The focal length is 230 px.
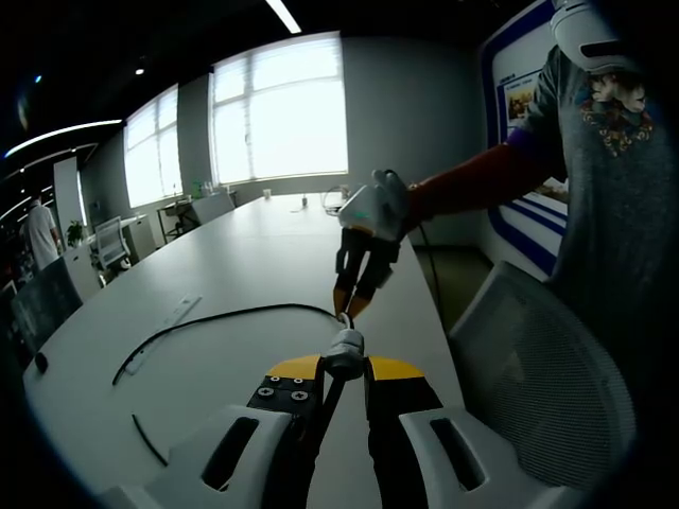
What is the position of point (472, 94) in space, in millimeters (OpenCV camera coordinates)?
(1385, -1734, 1643)

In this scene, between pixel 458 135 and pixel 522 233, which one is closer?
pixel 522 233

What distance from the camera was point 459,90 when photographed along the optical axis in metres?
1.66

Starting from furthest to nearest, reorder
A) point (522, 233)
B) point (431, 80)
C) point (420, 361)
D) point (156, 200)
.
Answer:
point (156, 200) > point (431, 80) > point (522, 233) > point (420, 361)

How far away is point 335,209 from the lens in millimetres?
1298

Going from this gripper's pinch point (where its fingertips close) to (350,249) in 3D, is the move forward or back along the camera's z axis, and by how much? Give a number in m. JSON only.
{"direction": "forward", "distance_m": 0.192}

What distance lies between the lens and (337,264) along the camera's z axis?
1.039 feet

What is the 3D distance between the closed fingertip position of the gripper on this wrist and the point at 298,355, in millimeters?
266

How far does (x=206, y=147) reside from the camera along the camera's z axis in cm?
249.0

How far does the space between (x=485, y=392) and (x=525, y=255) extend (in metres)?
1.71

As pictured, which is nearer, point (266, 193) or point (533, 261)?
point (533, 261)

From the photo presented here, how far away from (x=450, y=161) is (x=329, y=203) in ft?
4.79

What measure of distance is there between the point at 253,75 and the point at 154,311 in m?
2.98

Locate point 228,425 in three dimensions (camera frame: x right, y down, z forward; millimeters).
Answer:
(-35, 51, 47)

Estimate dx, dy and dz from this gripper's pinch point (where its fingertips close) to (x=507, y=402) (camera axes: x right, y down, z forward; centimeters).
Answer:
(20.8, 13.0, 6.9)

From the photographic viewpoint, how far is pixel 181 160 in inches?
103.38

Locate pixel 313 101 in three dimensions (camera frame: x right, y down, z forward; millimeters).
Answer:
(-334, -1740, 2071)

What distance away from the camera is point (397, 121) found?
196.1 cm

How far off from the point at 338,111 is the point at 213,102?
186.8cm

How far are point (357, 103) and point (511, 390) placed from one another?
8.198ft

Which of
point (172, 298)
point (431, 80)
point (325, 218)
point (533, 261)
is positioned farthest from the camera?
point (431, 80)

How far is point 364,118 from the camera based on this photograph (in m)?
2.01

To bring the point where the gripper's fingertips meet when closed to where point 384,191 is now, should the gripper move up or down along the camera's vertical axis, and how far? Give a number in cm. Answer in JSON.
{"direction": "up", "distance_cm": 12.9}

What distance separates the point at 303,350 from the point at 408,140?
2268 mm

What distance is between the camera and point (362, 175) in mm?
2270

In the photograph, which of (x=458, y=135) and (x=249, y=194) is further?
(x=249, y=194)

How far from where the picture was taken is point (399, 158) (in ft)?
6.95
